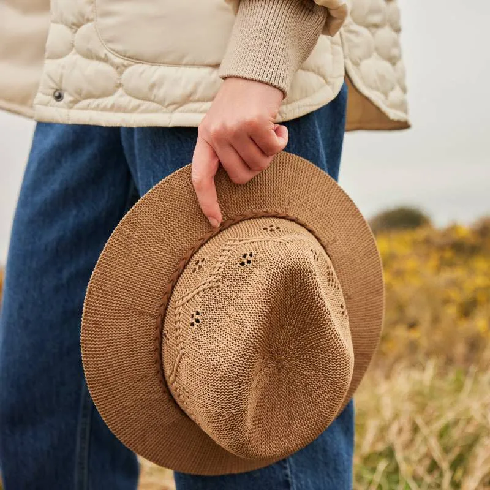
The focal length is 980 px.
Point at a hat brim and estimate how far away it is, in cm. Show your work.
Location: (152, 272)
Endpoints: (95, 402), (335, 184)
Span in pixels = √((335 - 95)² + (402 - 184)²) = 324 px
Real span ≈ 32.7 cm
Depth = focal length × real span / span in pixels = 980 × 32.7 / 324 = 98.9 cm
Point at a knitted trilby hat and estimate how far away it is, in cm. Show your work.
Location: (233, 318)
Endpoints: (120, 438), (346, 196)
Span in pixels = √((346 - 120)² + (438 - 196)²) = 331 px
Real span ≈ 32.8 cm
Depth = focal length × real span / span in pixels = 980 × 32.8 / 331 = 97.1 cm
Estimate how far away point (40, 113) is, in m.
1.04
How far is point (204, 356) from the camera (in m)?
0.93
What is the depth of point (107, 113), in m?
1.01
